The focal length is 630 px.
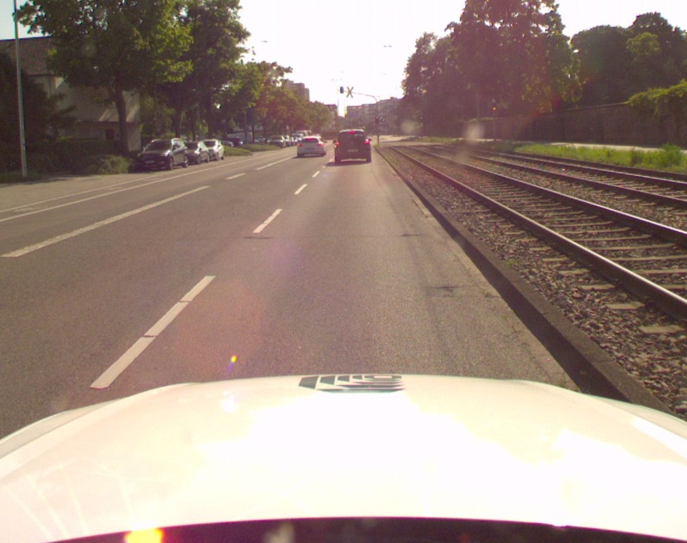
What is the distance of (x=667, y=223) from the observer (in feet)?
26.9

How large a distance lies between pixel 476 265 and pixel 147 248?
431cm

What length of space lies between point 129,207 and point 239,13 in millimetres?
34948

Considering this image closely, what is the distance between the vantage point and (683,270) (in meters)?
6.46

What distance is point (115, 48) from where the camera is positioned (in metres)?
32.6

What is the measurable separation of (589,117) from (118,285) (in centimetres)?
3647

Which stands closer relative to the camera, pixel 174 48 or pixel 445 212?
pixel 445 212

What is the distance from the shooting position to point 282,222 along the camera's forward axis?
1058cm

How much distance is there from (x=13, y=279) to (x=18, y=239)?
120 inches

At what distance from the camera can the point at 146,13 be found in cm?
3455

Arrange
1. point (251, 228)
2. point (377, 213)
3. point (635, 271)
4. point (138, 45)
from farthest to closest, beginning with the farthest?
point (138, 45)
point (377, 213)
point (251, 228)
point (635, 271)

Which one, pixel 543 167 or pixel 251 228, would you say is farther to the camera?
pixel 543 167

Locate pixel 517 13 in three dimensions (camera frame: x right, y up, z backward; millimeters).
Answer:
(15310, 22227, -52156)

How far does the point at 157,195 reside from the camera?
1576 cm

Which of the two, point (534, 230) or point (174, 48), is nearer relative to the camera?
point (534, 230)

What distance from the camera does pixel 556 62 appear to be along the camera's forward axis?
5282cm

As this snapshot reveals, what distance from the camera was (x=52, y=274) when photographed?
703 cm

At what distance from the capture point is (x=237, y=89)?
5345 centimetres

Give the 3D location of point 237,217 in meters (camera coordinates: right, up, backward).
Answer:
(-1.94, 0.98, -11.37)

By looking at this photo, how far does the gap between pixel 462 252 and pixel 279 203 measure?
20.5 feet

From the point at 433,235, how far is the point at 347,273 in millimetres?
2548

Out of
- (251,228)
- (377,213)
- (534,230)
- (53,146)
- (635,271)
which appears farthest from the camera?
(53,146)

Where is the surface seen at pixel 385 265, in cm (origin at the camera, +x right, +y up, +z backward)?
(45, 9, -711)
